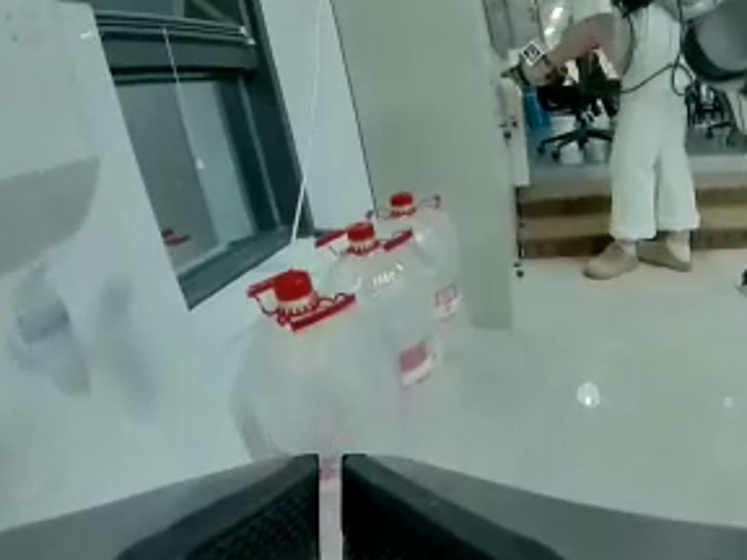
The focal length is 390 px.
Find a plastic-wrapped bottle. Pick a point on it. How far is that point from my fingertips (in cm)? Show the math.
Where the fingertips would meet: pixel (354, 449), depth ~ 11.0 cm
Plastic-wrapped bottle: pixel (377, 270), depth ~ 84.7 cm
Forward = object depth - fingertip depth = 84.7 - 11.0 = 73.7 cm
Right of the fingertips ~ 10.1 cm
Down from the fingertips ~ -5.1 cm
Straight-line distance = sqrt(forward**2 + right**2 + down**2) = sqrt(73.7**2 + 10.1**2 + (-5.1)**2) = 74.6 cm
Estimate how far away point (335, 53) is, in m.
1.206
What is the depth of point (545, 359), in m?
1.079
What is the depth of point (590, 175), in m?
2.183
